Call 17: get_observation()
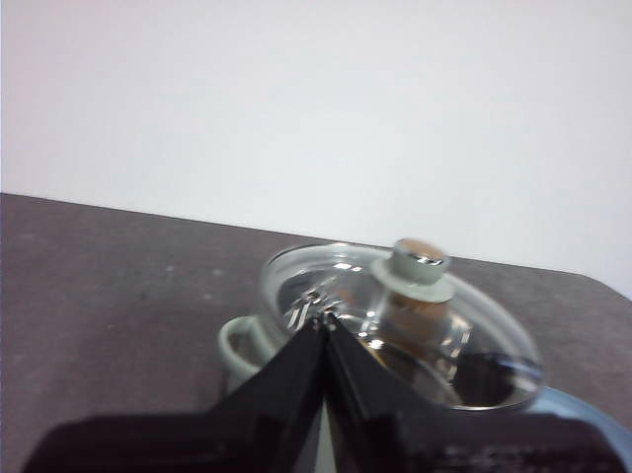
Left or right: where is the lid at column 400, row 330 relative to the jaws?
right

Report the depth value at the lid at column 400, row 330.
around 386 millimeters

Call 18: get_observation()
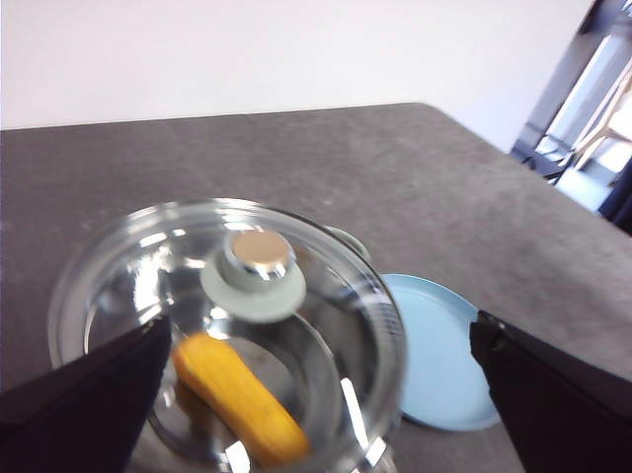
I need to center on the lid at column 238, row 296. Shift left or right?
left

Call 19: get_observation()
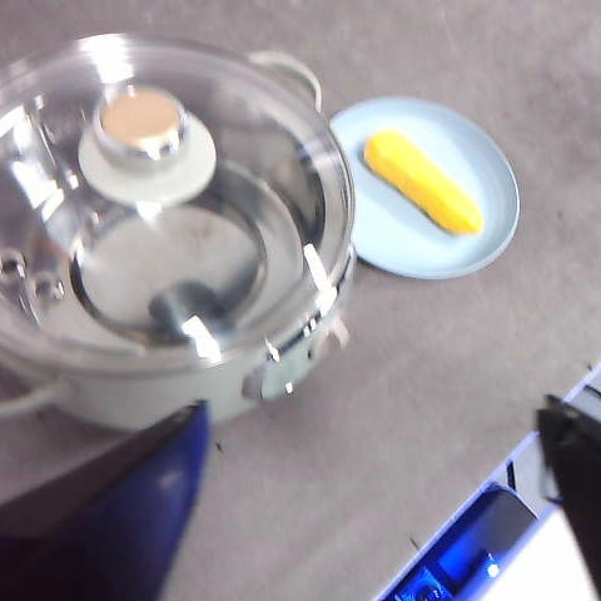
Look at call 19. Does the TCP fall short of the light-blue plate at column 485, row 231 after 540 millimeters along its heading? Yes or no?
no

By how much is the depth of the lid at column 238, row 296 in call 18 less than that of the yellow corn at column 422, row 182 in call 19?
223 millimeters

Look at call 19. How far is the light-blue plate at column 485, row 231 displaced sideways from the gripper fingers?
right: 104 millimeters

